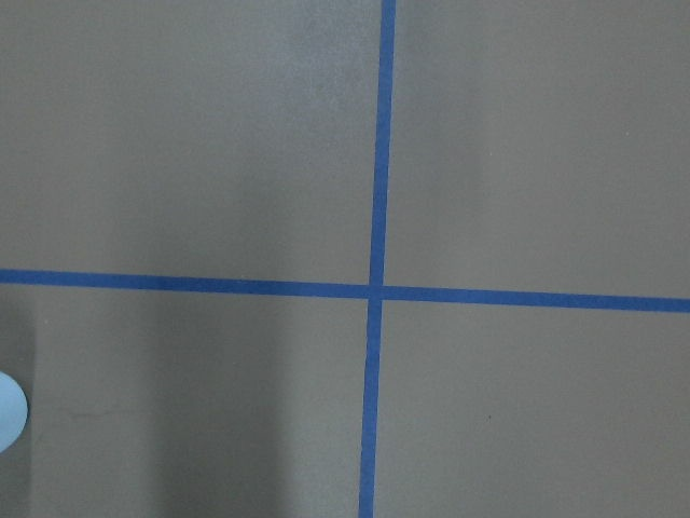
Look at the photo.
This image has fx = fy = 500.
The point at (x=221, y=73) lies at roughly 36.2cm from the camera.
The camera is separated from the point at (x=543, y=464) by 35.4cm.
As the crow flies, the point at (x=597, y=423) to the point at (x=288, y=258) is 25.2cm.
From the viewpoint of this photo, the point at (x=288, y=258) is 35.6cm away.
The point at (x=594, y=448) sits 35.6cm from the camera.
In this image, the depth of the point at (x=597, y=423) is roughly 35.7cm.
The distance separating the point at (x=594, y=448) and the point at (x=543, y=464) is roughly 3.9cm.
